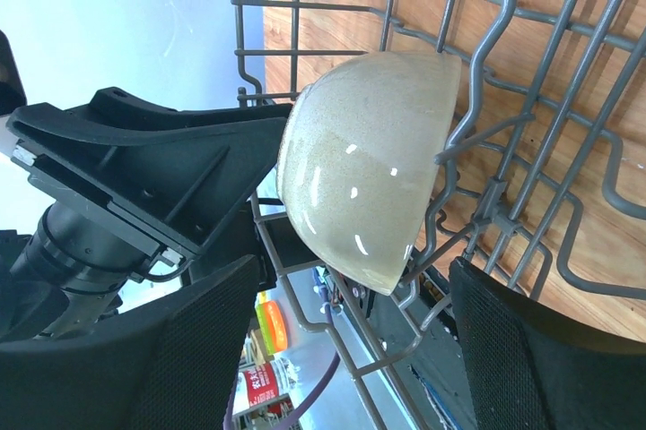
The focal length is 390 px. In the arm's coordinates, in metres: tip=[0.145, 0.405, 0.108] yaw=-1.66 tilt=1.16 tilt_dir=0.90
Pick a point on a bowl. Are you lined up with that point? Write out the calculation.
Bowl: at (369, 188)
Spot straight below the gripper: (516, 225)
Error right in the image ≈ 0.004 m
Error up in the image ≈ 0.031 m
Image right, in the arm's axes = (cos(yaw), sin(yaw)) = (cos(-1.66), sin(-1.66)) = (-0.089, -0.996)
Image up, in the arm's axes = (-sin(yaw), cos(yaw)) = (0.996, -0.089)
Move = error right × image right + error up × image up = 0.004 × (-0.089, -0.996) + 0.031 × (0.996, -0.089) = (0.031, -0.007) m
New position = tip + move = (0.145, 0.405) + (0.031, -0.007) = (0.176, 0.398) m
Distance to move = √(0.031² + (-0.007)²) = 0.032 m
Lined up (within 0.02 m)? 0.032 ≥ 0.02, so no
